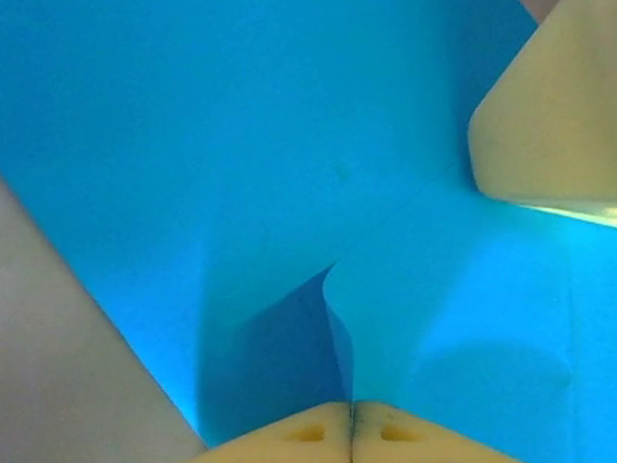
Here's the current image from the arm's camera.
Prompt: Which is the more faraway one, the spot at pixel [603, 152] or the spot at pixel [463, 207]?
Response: The spot at pixel [463, 207].

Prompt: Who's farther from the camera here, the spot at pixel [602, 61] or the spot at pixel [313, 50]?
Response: The spot at pixel [313, 50].

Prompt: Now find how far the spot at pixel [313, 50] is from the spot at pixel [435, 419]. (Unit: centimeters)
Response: 6.6 cm.

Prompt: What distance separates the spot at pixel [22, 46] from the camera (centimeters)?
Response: 9.6 cm.

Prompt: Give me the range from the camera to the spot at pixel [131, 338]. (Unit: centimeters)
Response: 9.3 cm.

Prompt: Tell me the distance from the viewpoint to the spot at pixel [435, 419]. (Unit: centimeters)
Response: 10.1 cm.

